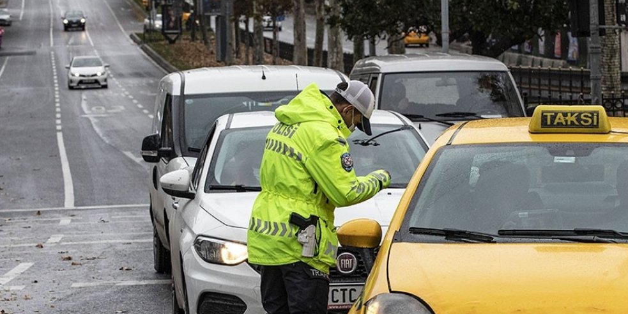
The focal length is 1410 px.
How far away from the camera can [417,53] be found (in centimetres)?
1860

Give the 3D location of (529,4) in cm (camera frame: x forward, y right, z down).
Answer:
(3011, 462, -326)

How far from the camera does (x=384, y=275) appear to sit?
5540mm

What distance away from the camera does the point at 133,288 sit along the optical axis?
12.4 meters

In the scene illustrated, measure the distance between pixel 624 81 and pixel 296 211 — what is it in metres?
35.2

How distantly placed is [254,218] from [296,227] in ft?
0.77

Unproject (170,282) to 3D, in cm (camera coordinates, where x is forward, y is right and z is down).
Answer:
(1269, -129, 113)

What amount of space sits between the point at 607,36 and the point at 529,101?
43.4 ft

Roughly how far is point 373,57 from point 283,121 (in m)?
12.4

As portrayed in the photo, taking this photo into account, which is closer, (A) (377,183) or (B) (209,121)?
(A) (377,183)

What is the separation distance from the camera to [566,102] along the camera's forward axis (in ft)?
76.1

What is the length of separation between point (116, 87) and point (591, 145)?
182 ft

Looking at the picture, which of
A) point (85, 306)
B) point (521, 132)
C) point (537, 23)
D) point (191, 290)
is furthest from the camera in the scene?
point (537, 23)

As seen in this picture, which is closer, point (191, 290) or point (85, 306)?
point (191, 290)

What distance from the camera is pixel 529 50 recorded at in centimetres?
7056

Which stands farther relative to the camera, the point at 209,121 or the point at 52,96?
the point at 52,96

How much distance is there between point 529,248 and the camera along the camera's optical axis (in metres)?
5.64

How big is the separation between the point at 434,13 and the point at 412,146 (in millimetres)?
20907

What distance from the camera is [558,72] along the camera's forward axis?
1563 inches

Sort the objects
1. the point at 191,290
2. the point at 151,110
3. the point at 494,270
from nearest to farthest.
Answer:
the point at 494,270
the point at 191,290
the point at 151,110

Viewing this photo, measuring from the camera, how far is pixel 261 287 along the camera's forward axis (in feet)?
22.6

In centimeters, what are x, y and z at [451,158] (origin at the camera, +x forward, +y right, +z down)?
(653, 64, 1)

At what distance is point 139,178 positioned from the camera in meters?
25.4
